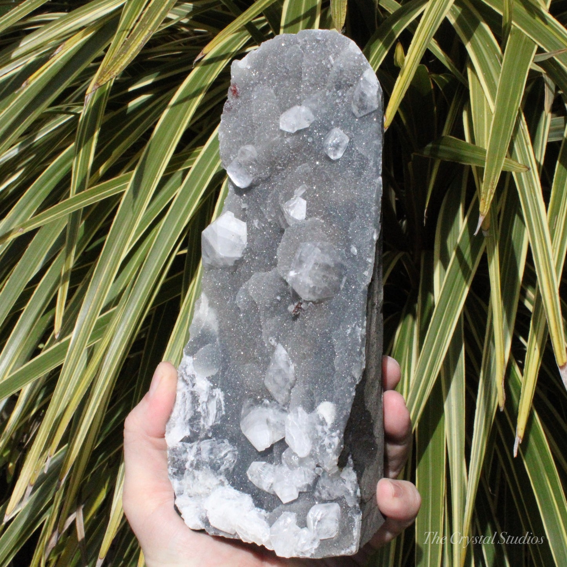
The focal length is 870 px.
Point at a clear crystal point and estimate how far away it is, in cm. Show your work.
Position in the image: (280, 375)
Opposite edges: (280, 344), (281, 405)
Span in the image = √((281 − 280)² + (405 − 344)²) = 61 px
Actual span ≈ 2.7 cm
Depth = focal length × actual span ÷ span in the image = 870 × 2.7 ÷ 61 = 38.5 cm
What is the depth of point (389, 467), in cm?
46.9
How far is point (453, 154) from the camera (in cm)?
44.1
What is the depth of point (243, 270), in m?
0.409
